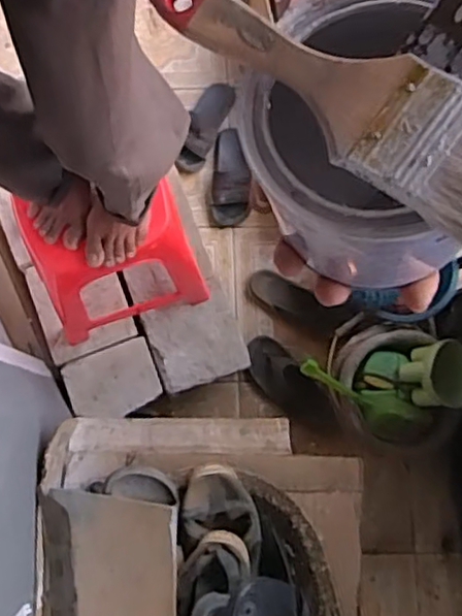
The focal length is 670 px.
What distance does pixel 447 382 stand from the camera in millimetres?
1399

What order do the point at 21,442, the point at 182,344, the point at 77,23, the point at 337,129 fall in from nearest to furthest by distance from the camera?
the point at 337,129 → the point at 77,23 → the point at 21,442 → the point at 182,344

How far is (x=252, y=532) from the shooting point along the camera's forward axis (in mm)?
1046

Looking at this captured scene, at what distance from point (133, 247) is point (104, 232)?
0.168 ft

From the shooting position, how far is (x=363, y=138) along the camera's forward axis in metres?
0.238

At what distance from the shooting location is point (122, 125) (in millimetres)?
605

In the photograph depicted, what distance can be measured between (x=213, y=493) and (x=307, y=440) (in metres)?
0.577

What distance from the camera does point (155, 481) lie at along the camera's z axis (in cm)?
105.9

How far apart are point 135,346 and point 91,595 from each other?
58.4cm

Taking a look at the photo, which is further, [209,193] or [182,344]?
[209,193]

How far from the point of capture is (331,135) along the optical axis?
24.2cm

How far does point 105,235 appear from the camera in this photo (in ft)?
3.372

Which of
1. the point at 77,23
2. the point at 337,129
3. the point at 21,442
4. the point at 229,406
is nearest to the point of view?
the point at 337,129

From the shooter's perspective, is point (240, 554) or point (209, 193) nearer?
point (240, 554)

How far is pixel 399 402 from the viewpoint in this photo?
55.97 inches

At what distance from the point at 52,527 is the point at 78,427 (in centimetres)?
18.7

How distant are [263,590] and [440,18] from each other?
895 mm

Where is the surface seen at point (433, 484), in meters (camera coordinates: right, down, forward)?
(0.465, 0.404, 1.657)

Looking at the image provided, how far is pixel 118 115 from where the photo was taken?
585mm

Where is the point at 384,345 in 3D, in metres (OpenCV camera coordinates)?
(0.323, 0.075, 1.486)

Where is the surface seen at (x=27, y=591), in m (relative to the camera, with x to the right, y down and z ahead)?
(-0.298, 0.410, 0.989)

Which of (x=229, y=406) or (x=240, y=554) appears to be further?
(x=229, y=406)

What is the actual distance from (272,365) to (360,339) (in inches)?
9.50
